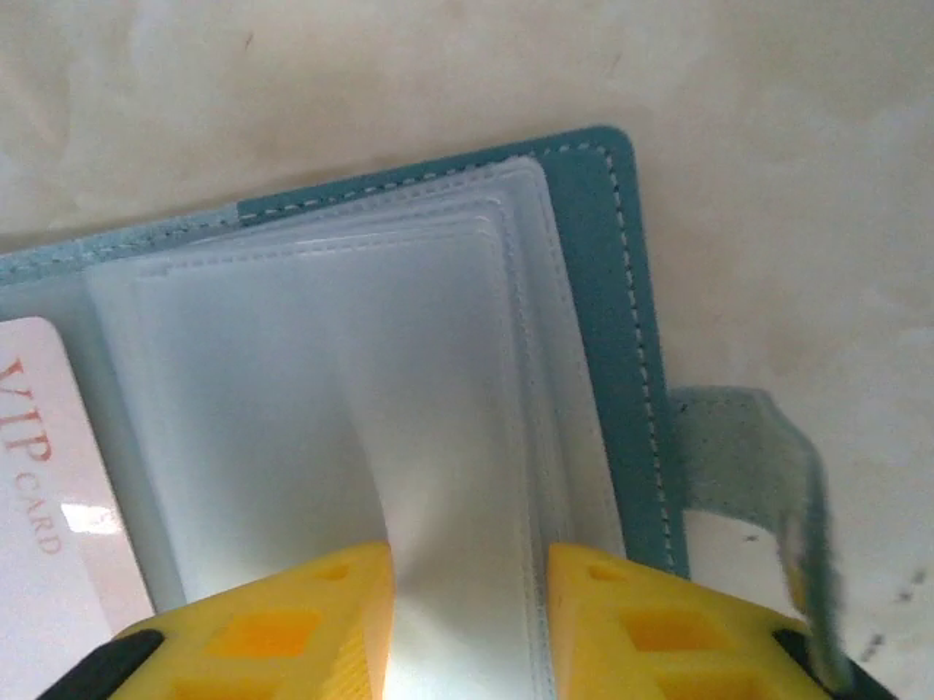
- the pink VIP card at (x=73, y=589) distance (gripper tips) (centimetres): 6
